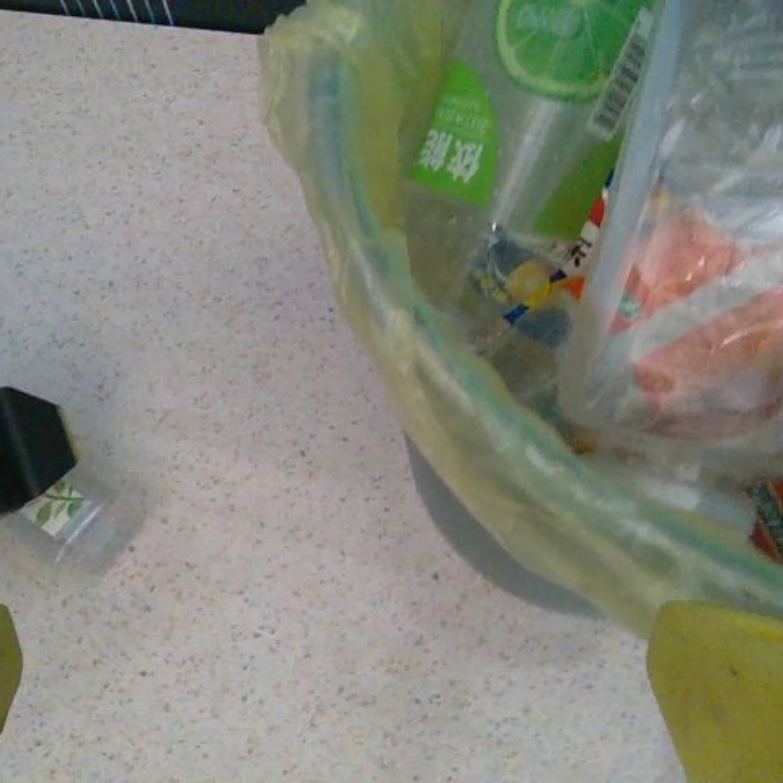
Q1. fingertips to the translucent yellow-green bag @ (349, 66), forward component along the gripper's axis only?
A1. About 0.11 m along the axis.

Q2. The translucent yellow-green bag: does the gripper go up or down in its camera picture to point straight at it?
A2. Up from the camera's view.

